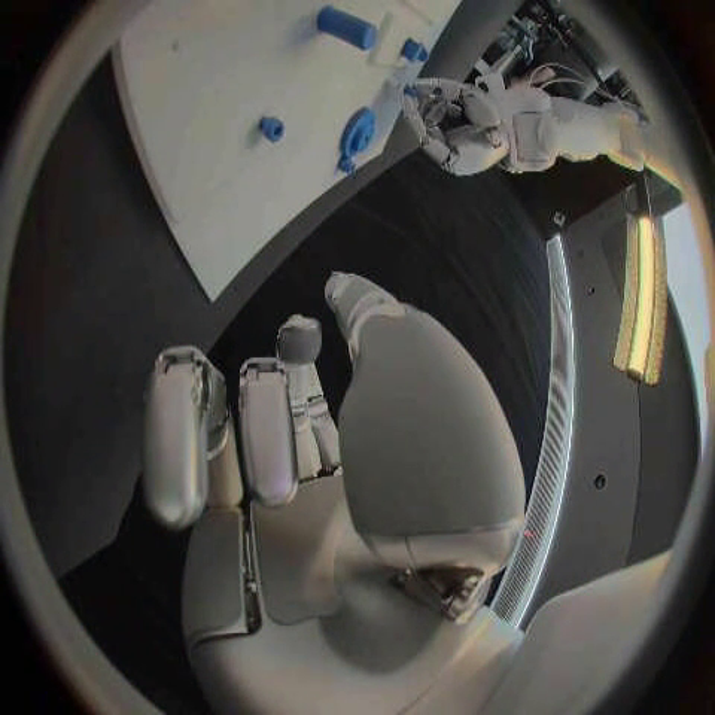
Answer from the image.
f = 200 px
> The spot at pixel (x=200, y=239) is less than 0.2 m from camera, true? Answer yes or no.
yes
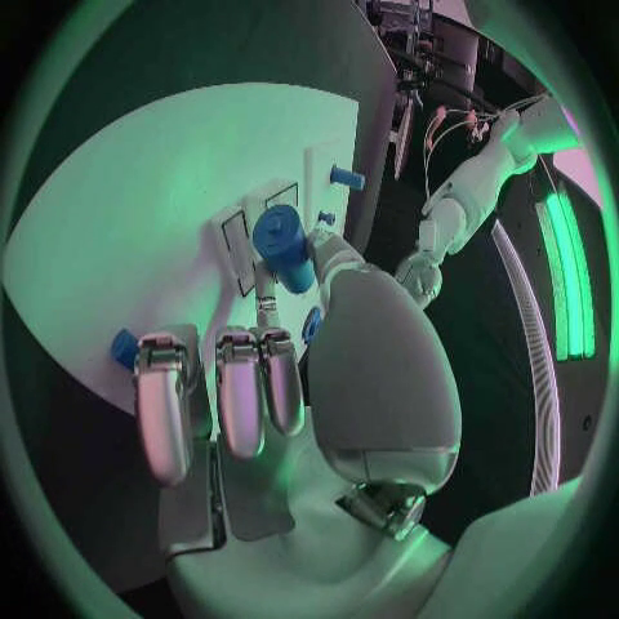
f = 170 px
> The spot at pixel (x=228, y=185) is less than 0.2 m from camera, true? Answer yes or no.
yes
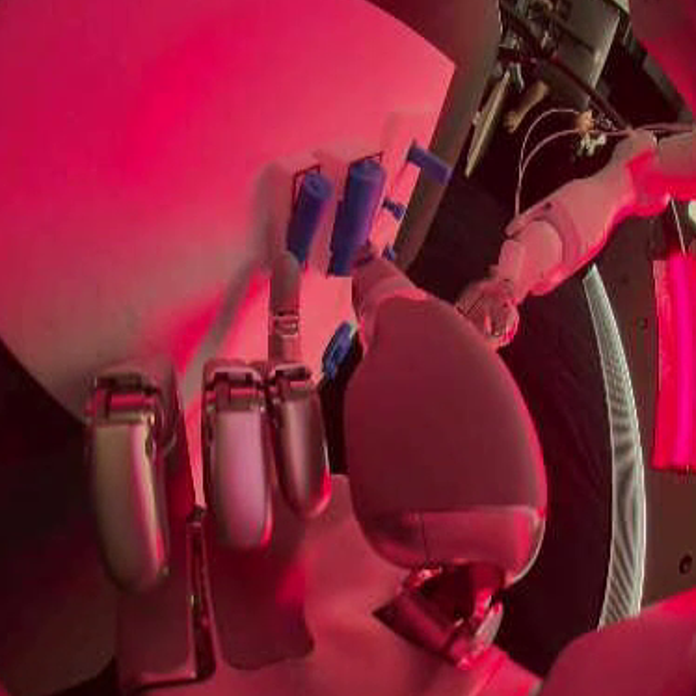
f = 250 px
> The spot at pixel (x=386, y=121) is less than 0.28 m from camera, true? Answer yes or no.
yes
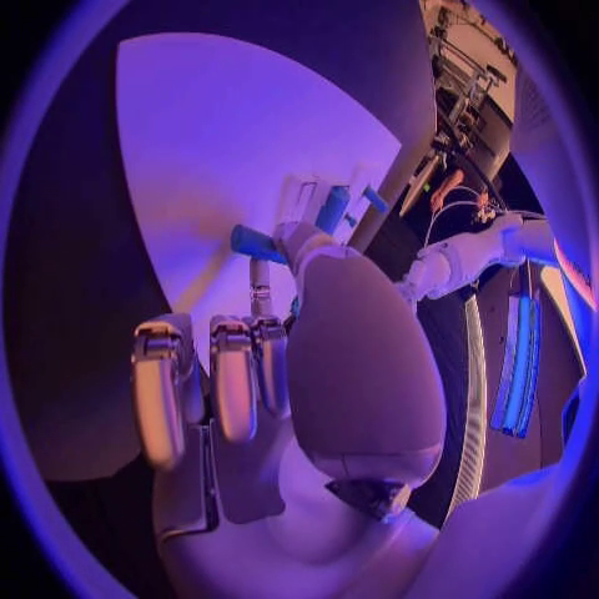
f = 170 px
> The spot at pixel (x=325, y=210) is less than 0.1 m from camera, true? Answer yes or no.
no
